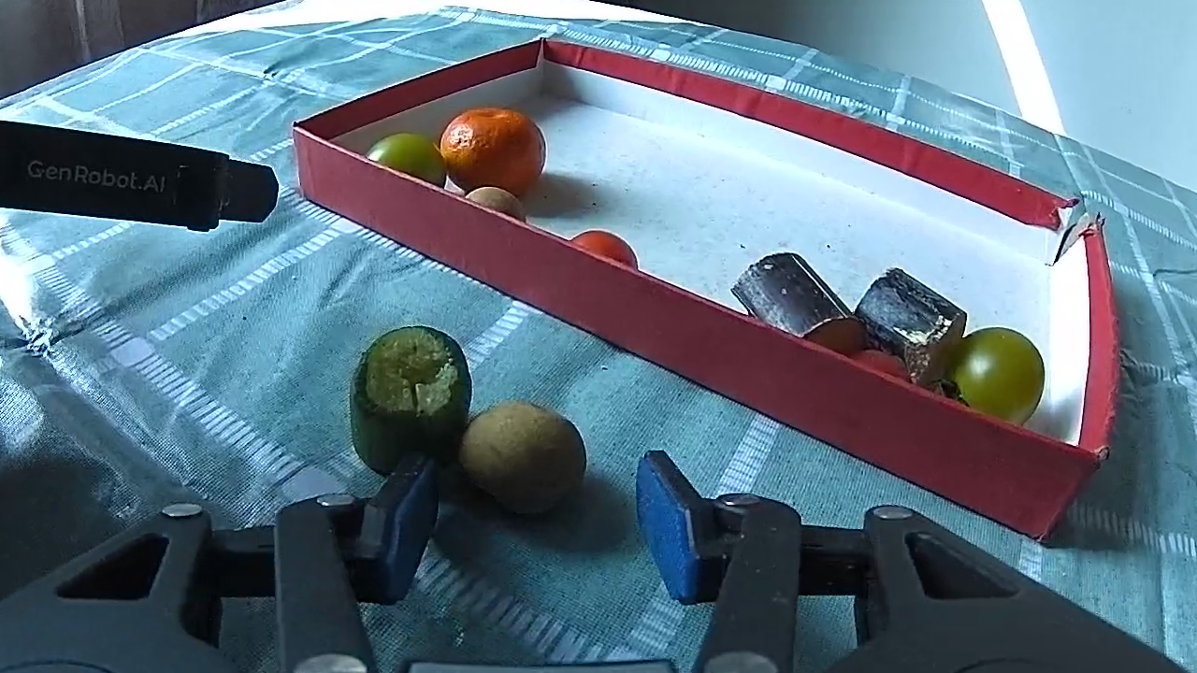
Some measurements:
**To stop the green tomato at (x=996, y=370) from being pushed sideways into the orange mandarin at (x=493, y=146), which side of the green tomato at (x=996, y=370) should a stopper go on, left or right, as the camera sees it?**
left

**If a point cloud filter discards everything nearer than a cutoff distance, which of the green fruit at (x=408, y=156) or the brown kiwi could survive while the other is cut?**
the green fruit

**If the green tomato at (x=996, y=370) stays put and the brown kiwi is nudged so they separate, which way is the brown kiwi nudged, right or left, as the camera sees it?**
left

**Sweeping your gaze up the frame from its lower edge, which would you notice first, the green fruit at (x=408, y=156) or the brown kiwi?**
the brown kiwi

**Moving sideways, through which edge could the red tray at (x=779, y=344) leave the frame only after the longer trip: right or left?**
left

